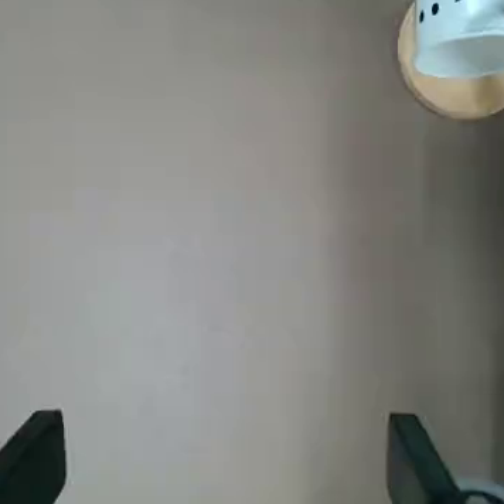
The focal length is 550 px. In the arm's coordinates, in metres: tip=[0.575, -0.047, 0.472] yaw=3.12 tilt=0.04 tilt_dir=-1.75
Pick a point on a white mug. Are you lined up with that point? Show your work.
White mug: pixel (477, 30)
Where the gripper would land: (255, 252)
Offset right in the image ≈ 0.162 m
Offset up in the image ≈ 0.182 m
Image right, in the arm's axes = (cos(yaw), sin(yaw)) = (cos(3.12), sin(3.12)) = (-1.000, 0.022)
Image up, in the arm's axes = (-sin(yaw), cos(yaw)) = (-0.022, -1.000)
Move = offset right * image right + offset up * image up = 0.162 * (-1.000, 0.022) + 0.182 * (-0.022, -1.000) = (-0.166, -0.178) m
Goal = tip + move = (0.575, -0.047) + (-0.166, -0.178) = (0.409, -0.225) m
Distance to move = sqrt((-0.166)^2 + (-0.178)^2) = 0.243 m
Lined up (within 0.02 m)? 0.243 >= 0.02, so no
